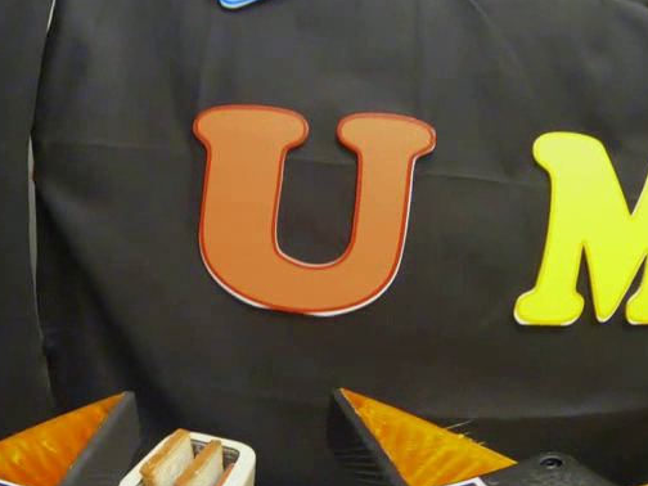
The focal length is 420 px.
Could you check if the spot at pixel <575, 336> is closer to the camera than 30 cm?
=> No
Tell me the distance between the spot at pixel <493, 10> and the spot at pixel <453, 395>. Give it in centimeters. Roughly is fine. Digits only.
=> 60
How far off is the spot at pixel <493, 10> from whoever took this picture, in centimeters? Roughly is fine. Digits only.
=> 46
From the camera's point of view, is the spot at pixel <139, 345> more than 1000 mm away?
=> No
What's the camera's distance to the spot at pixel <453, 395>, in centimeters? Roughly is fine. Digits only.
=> 51
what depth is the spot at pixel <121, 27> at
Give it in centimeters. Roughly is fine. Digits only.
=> 49
